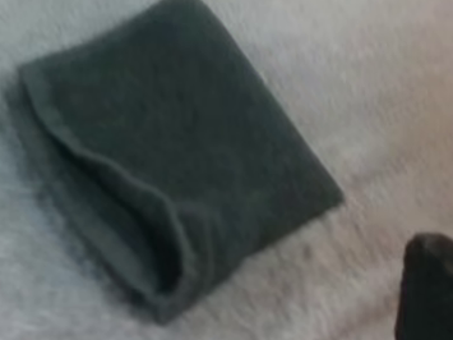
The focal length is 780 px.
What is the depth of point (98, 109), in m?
0.373
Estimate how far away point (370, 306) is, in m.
0.393
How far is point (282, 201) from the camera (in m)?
0.387
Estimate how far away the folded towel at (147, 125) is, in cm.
37.8
